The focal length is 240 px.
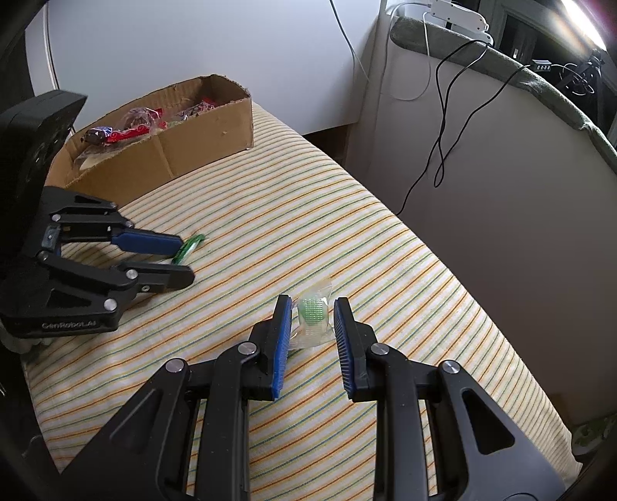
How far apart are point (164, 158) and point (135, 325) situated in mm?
152

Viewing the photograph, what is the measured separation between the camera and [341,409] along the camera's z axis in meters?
0.113

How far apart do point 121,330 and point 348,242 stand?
0.618 ft

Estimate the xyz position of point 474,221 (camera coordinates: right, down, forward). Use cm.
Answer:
(33.9, -4.5, 40.4)

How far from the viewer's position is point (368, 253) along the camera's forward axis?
17.6 centimetres

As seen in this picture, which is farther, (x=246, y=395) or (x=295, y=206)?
(x=295, y=206)

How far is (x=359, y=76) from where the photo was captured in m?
0.452

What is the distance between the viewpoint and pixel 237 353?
0.074 metres

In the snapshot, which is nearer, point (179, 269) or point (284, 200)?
point (179, 269)

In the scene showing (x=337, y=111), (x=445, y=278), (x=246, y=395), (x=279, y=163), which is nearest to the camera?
(x=246, y=395)

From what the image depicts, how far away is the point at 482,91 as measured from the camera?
0.865 feet

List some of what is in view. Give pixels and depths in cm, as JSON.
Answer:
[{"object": "striped cushion", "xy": [347, 239], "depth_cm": 18.2}, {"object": "cardboard box", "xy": [201, 135], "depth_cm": 19.6}]

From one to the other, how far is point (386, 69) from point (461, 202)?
1.108 ft

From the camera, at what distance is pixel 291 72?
14.62 inches

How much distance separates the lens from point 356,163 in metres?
0.657

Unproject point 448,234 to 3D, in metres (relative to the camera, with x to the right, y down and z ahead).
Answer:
(0.317, -0.019, 0.477)

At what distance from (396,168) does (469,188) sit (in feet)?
0.652

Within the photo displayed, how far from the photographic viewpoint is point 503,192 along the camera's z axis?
321 mm
